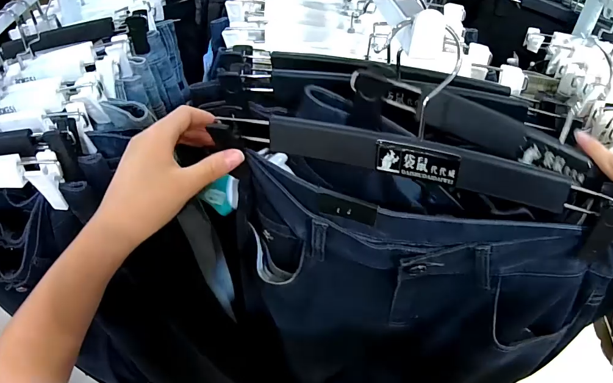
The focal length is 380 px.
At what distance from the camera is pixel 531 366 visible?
0.336 metres

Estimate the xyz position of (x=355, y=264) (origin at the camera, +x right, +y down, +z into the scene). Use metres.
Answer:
(0.044, 0.065, 0.329)

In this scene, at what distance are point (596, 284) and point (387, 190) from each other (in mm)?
205

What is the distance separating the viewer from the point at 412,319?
1.256 feet

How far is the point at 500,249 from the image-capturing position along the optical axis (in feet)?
0.879

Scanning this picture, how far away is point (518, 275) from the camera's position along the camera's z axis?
0.898 feet

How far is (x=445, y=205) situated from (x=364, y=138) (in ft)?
0.332

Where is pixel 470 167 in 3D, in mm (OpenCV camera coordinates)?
(110, -18, 237)

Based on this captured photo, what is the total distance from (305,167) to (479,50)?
0.800 ft

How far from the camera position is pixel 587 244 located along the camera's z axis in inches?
8.82

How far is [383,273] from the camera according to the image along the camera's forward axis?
1.081ft

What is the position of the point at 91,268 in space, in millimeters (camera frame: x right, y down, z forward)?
(-150, 50, 226)

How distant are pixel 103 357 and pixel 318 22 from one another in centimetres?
80.1

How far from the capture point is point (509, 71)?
32.7 centimetres

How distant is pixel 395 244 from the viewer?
0.291m

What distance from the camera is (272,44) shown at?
1.339 ft
